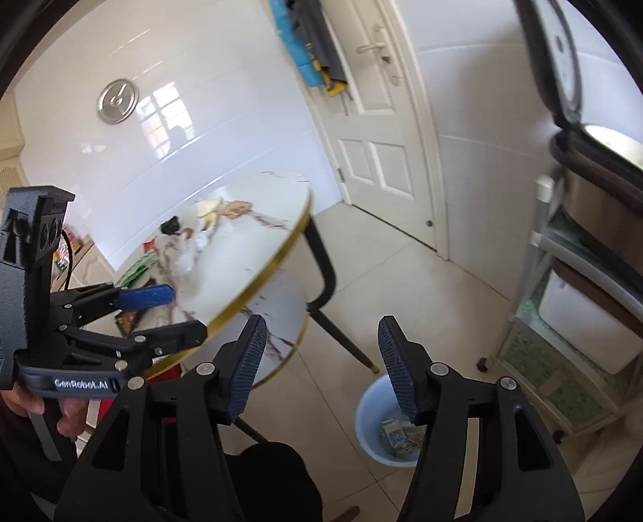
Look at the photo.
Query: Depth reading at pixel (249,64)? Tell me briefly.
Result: Pixel (249,64) sits 113.4 centimetres from the camera.
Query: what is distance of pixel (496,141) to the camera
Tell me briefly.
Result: The scene depth at pixel (496,141) is 50.4 centimetres.
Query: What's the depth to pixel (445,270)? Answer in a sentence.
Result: The distance between the camera and pixel (445,270) comes out to 102.1 centimetres.
